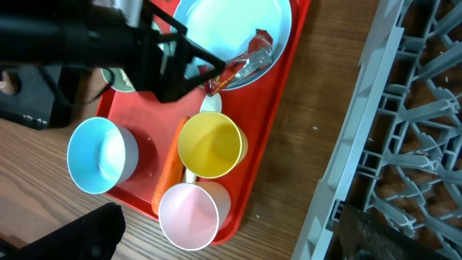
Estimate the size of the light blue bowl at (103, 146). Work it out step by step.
Real size ~ 11.3 cm
Edges: (83, 190), (117, 126)
Size in pixels = sqrt((117 - 83)**2 + (190 - 126)**2) = 72 px
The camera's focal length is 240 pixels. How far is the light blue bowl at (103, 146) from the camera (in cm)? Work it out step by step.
Depth = focal length * real size / size in pixels = 240 * 11.3 / 72 = 37.7 cm
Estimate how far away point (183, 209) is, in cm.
31.3
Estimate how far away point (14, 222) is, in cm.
47.9
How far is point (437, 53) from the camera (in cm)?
26.9
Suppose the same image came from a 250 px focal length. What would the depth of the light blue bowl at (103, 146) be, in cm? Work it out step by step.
Depth = focal length * real size / size in pixels = 250 * 11.3 / 72 = 39.2 cm
